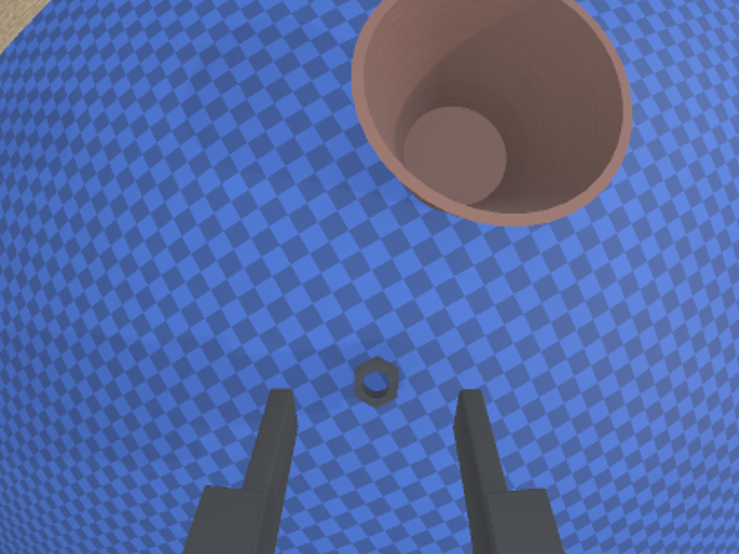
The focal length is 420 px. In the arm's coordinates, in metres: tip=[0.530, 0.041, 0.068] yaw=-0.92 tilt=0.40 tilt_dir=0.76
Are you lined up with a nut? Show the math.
Nut: at (372, 393)
Going straight down, the gripper lands at: (379, 382)
Offset right in the picture ≈ -0.003 m
Offset up in the picture ≈ -0.004 m
Picture right, in the arm's axes = (cos(yaw), sin(yaw)) = (cos(-0.92), sin(-0.92)) = (0.606, -0.796)
Picture up, in the arm's axes = (-sin(yaw), cos(yaw)) = (0.796, 0.606)
Move = offset right * picture right + offset up * picture up = -0.003 * (0.606, -0.796) + (-0.004) * (0.796, 0.606) = (-0.005, 0.000) m
Goal = tip + move = (0.530, 0.041) + (-0.005, 0.000) = (0.525, 0.041) m
Length of the move = sqrt((-0.005)^2 + 0.000^2) = 0.005 m
Lined up (within 0.02 m)? 0.005 < 0.02, so yes
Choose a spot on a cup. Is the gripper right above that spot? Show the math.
Cup: at (491, 95)
Going straight down, the gripper lands at: (379, 382)
Offset right in the picture ≈ 0.046 m
Offset up in the picture ≈ 0.125 m
Picture right, in the arm's axes = (cos(yaw), sin(yaw)) = (cos(-0.92), sin(-0.92)) = (0.606, -0.796)
Picture up, in the arm's axes = (-sin(yaw), cos(yaw)) = (0.796, 0.606)
Move = offset right * picture right + offset up * picture up = 0.046 * (0.606, -0.796) + 0.125 * (0.796, 0.606) = (0.127, 0.039) m
Goal = tip + move = (0.530, 0.041) + (0.127, 0.039) = (0.657, 0.080) m
Length of the move = sqrt(0.127^2 + 0.039^2) = 0.133 m
Lined up (within 0.02 m)? 0.133 >= 0.02, so no
